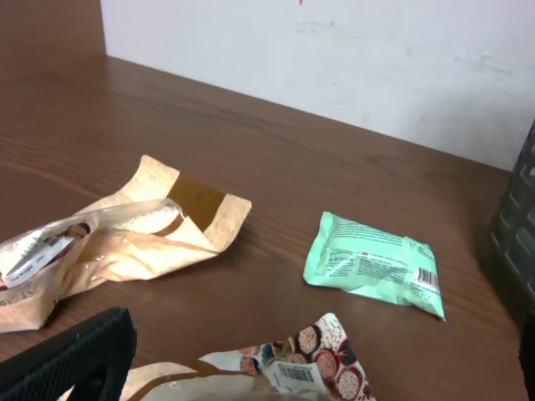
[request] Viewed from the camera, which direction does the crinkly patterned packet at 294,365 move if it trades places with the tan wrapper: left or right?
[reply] left
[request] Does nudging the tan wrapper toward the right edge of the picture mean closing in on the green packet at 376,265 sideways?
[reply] yes
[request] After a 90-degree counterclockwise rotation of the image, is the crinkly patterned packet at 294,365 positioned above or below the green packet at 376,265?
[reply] below
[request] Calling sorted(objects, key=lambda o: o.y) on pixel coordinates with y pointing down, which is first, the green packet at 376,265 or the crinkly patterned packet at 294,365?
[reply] the green packet
